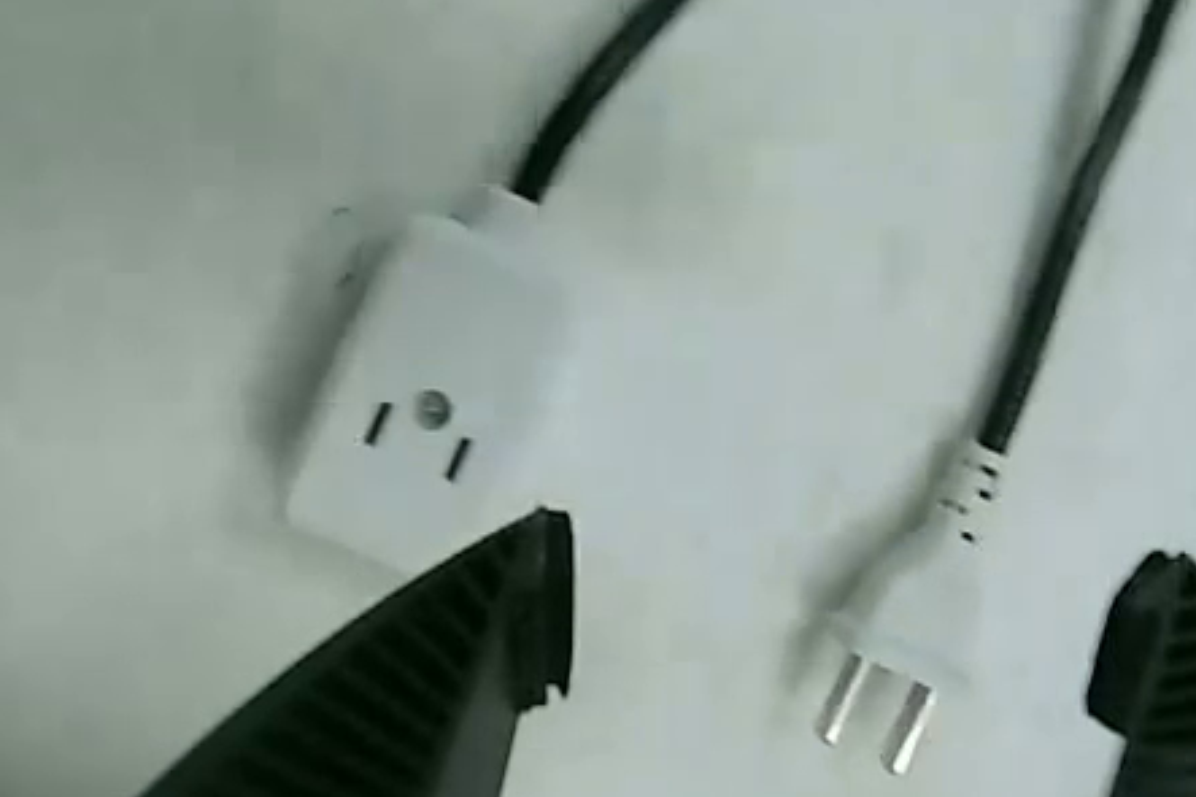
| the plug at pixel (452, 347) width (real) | 3 centimetres |
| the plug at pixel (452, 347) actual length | 6 centimetres |
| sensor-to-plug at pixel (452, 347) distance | 17 centimetres |
